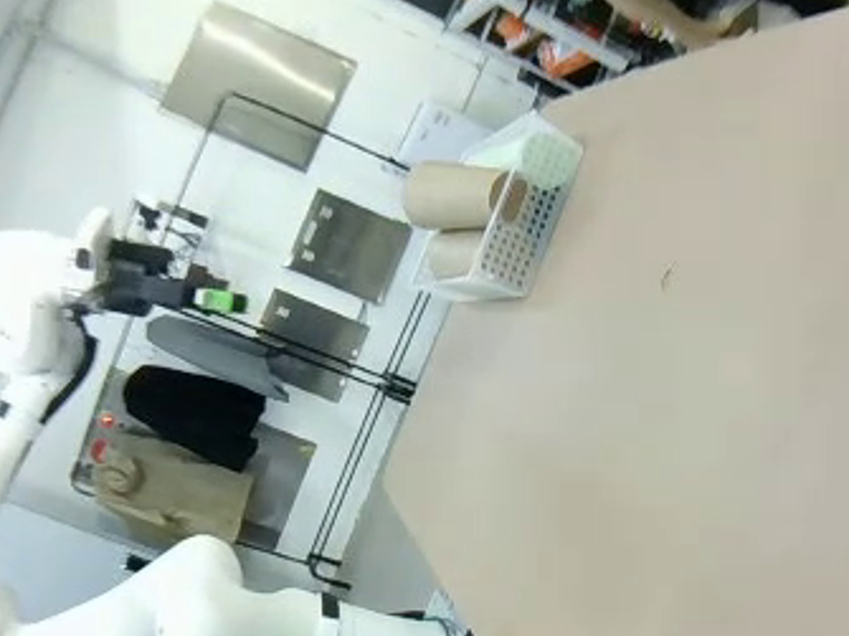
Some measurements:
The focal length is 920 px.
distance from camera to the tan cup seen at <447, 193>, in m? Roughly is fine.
The depth is 1.02m.
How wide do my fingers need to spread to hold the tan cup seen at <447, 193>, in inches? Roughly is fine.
Looks like 3in.
